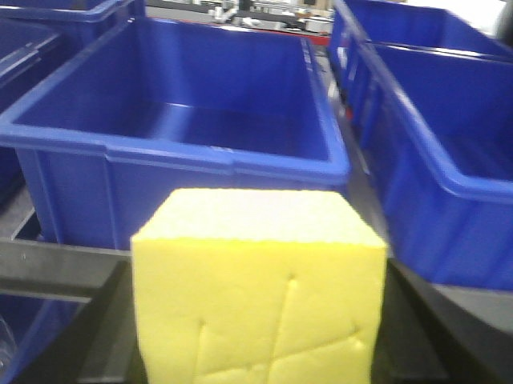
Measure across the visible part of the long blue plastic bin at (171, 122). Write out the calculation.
True size ~ 43.3 cm
Edge pixels: (21, 163), (321, 83)
Size in the image = sqrt((321 - 21)**2 + (163 - 83)**2) = 310 px
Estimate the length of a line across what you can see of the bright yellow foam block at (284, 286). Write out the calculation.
True size ~ 5.1 cm
Edge pixels: (134, 286), (382, 286)
Size in the image = 382 - 134 = 248 px
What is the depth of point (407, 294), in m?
0.09
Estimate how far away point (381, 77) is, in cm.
63.9
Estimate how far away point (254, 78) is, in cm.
80.4
